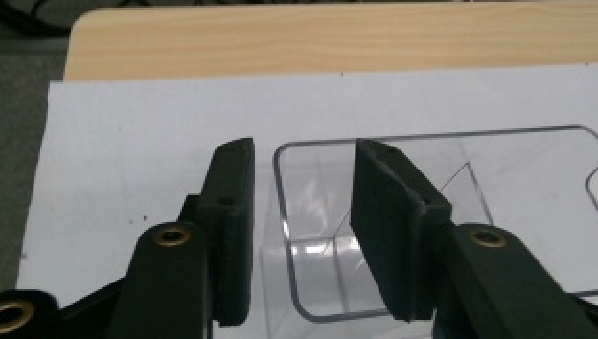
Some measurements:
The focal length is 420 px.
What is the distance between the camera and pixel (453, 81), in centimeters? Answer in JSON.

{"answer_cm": 31.0}

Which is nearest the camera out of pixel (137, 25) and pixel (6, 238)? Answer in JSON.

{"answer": "pixel (137, 25)"}

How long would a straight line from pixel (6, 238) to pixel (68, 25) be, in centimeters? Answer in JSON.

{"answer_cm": 60.0}

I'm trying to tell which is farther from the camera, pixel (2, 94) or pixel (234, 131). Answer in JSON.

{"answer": "pixel (2, 94)"}

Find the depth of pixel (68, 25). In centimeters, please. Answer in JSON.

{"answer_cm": 109.3}

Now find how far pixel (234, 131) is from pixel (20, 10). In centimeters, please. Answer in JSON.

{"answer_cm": 109.6}

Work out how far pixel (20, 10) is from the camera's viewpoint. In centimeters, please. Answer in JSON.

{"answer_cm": 103.0}

